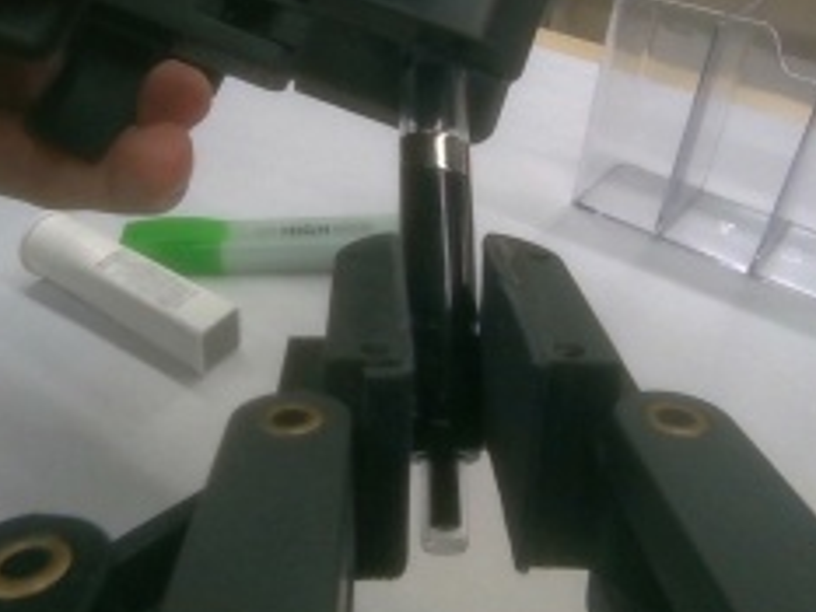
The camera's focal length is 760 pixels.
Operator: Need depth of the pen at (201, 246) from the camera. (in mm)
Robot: 297
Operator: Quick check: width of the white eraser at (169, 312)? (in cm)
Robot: 2.4
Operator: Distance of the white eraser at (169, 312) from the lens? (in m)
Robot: 0.250
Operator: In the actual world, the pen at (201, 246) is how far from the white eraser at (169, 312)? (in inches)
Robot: 2.0
